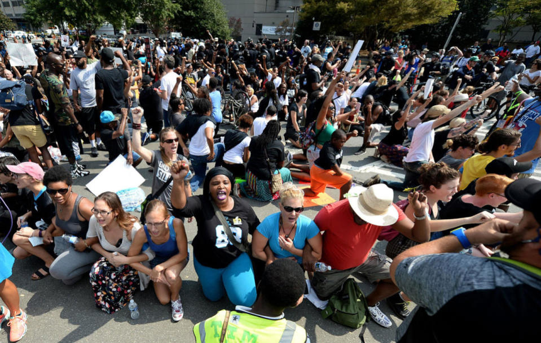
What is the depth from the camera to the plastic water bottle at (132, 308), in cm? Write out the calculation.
Edge pixels: (131, 299), (136, 319)
Real span across the line of sight ≈ 21.2 cm
Span in pixels = √((136 − 131)² + (319 − 299)²) = 21 px
Focal length ≈ 270 px
Depth = focal length × real span ÷ span in pixels = 270 × 21.2 ÷ 21 = 272.6 cm
